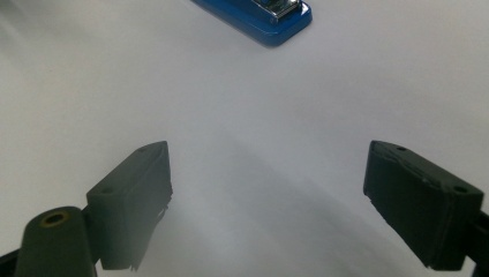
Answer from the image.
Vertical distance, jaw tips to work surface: 33 mm
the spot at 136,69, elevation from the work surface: 0 mm
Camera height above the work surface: 135 mm
